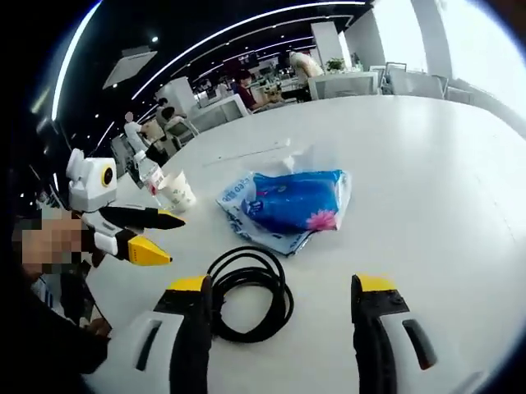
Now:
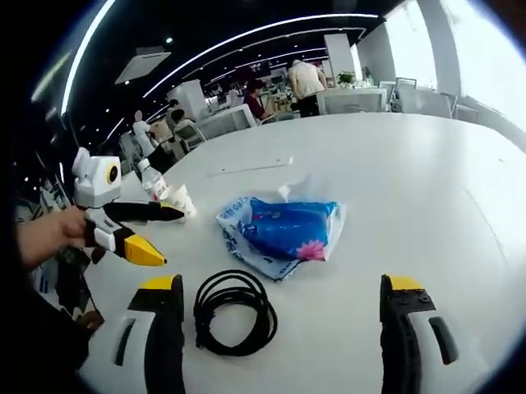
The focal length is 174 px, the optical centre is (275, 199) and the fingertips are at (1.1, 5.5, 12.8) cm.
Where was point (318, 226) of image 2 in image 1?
[326, 194]
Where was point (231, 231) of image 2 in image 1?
[235, 213]
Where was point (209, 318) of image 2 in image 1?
[220, 304]
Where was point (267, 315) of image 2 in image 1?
[283, 296]
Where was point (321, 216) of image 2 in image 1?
[329, 184]
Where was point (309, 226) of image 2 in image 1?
[317, 196]
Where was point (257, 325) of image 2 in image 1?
[273, 307]
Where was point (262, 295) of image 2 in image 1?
[279, 277]
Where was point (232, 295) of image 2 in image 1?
[244, 275]
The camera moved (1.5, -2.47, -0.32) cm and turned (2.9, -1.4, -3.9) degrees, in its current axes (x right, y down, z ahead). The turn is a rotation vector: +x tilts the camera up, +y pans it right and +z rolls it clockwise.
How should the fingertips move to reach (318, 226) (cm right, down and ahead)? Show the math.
Match in image 1: (326, 194)
Lens distortion: small
Without the rotation = (326, 194) rotated by (-2.9, 1.4, 3.9) degrees = (331, 206)
Shift in y = 206 − 226 = -20 px
Pixels from centre = 206 − 199 = 7 px
Depth = (focal length × move down − pixels from centre × move ahead) ÷ shift = (174 × (-2.47) − 7 × (-0.32)) ÷ (-20) = (-429.78 − (-2.24)) ÷ (-20) = -427.54 ÷ (-20) = 21.4 cm
Right of the camera = (x − centre x) × depth ÷ focal length = (318 − 275) × 21.4 ÷ 174 = 5.3 cm
Down from the camera = (y − centre y) × depth ÷ focal length = (226 − 199) × 21.4 ÷ 174 = 3.3 cm
Offset = (right, down, depth) − fingertips = (5.3, 3.3, 21.4) − (1.1, 5.5, 12.8) = (4.2, -2.2, 8.6) cm
If I closed now, would that point be between the fingertips? no
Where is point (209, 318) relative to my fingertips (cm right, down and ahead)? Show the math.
Match in image 1: (220, 304)
Lens distortion: too large to triangulate
Depth by eye ≈ 18.9 cm
Right of the camera ≈ -9.3 cm
Down from the camera ≈ 16.8 cm
Offset = (right, down, depth) − fingertips = (-9.3, 16.8, 18.9) − (1.1, 5.5, 12.8) = (-10.4, 11.3, 6.1) cm
If I closed now, would that point be between the fingertips? no
